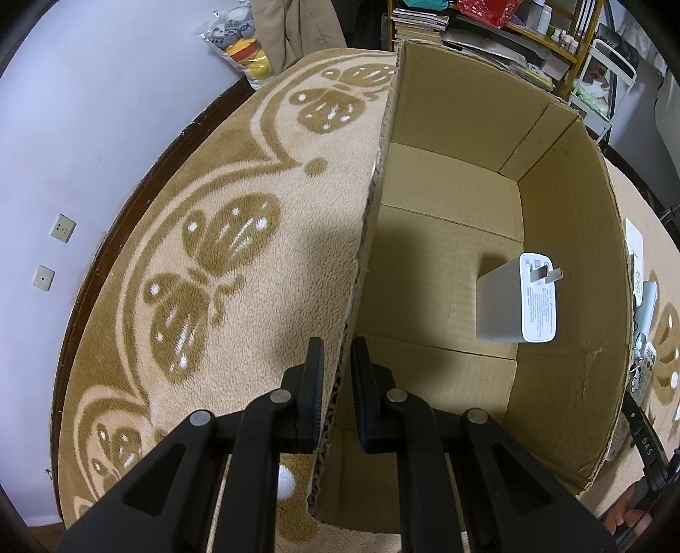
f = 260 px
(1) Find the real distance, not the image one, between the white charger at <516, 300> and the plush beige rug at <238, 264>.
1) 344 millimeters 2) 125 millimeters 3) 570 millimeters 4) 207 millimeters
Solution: 4) 207 millimeters
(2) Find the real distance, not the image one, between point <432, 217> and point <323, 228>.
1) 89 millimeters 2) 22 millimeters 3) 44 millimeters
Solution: 1) 89 millimeters
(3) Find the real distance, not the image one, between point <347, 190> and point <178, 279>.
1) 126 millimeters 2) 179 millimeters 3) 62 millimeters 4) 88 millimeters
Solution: 2) 179 millimeters
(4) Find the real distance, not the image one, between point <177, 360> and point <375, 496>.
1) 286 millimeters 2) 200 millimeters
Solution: 2) 200 millimeters
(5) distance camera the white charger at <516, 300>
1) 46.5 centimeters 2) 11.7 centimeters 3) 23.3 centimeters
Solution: 2) 11.7 centimeters
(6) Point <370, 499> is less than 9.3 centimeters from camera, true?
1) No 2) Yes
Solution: 1) No
